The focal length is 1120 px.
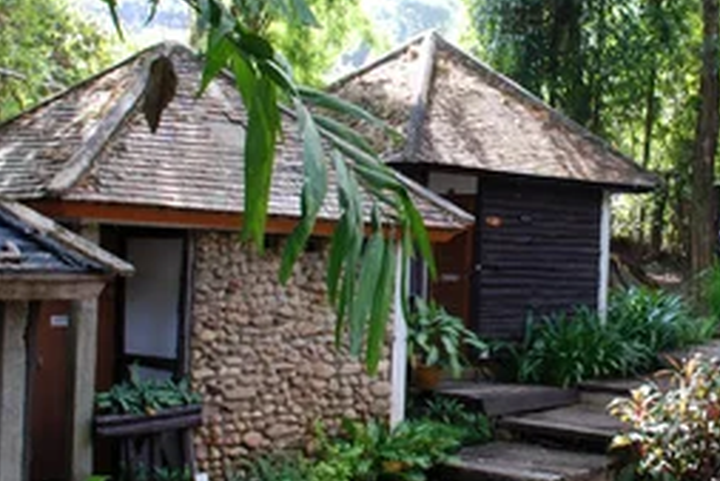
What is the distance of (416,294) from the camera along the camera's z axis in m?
12.3

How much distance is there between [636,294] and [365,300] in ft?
38.6

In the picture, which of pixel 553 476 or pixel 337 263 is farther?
pixel 553 476

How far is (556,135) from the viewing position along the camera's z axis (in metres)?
13.5

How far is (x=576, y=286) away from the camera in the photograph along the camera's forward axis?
1351cm

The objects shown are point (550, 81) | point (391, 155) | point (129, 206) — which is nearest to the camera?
point (129, 206)

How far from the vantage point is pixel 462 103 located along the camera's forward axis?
13104mm

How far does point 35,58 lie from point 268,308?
8536mm

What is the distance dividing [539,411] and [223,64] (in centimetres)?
941

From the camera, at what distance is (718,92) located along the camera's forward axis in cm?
1680

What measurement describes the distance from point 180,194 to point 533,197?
5.52 meters

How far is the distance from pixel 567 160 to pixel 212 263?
18.1ft

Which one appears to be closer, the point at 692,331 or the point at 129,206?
the point at 129,206

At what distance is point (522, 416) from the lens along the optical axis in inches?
440

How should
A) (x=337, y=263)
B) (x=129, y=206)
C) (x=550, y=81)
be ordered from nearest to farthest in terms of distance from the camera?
(x=337, y=263) < (x=129, y=206) < (x=550, y=81)

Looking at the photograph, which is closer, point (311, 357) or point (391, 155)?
point (311, 357)

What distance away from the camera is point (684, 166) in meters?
19.6

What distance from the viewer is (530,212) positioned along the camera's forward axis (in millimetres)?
13010

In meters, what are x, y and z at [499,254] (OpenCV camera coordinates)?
(1.60, 0.16, 12.71)

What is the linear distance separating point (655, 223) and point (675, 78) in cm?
266

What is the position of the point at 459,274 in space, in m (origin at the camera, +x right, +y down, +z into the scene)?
(1.14, 0.39, 12.71)

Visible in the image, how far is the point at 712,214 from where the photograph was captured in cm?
1703

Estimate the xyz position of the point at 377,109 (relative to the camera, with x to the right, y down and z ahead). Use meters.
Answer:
(0.22, -1.55, 13.29)
